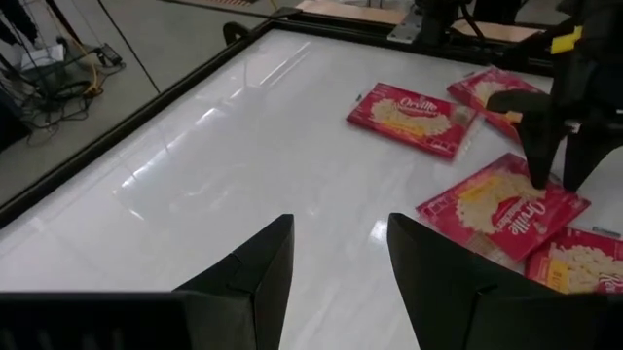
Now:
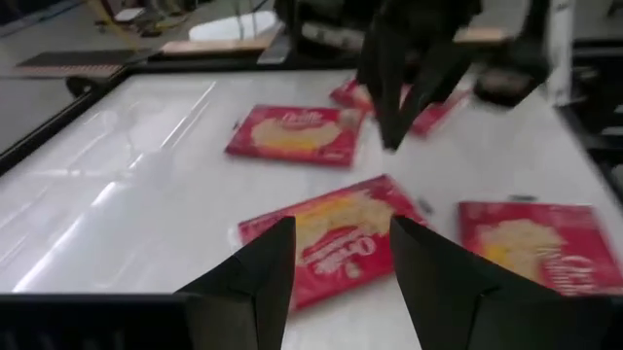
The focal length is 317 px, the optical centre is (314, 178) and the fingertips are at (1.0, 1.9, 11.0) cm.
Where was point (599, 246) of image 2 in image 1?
out of view
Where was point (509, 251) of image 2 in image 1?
[572, 269]
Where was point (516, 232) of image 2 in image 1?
[586, 257]
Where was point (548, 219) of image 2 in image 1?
[619, 254]
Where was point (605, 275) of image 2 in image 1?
out of view
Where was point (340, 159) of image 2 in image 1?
[444, 152]
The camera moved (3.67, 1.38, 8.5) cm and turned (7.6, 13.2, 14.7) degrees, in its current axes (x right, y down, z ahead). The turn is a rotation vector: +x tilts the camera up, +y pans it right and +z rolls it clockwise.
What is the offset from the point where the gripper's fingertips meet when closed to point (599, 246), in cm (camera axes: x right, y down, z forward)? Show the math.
In image 1: out of view, so can't triangulate
Estimated depth ≈ 23.8 cm
Right of the camera ≈ 21.7 cm
Down from the camera ≈ 5.2 cm
Offset = (right, down, depth) - fingertips = (21.7, 5.2, 23.8) - (1.0, 1.9, 11.0) = (20.7, 3.3, 12.8) cm
Between the fingers? no
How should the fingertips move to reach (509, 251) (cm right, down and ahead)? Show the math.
In image 1: (572, 269)
Lens distortion: small, but the point shifts too little to triangulate reliably
Estimated depth ≈ 25.1 cm
Right of the camera ≈ 15.7 cm
Down from the camera ≈ 5.9 cm
Offset = (right, down, depth) - fingertips = (15.7, 5.9, 25.1) - (1.0, 1.9, 11.0) = (14.7, 4.0, 14.1) cm
Between the fingers? no
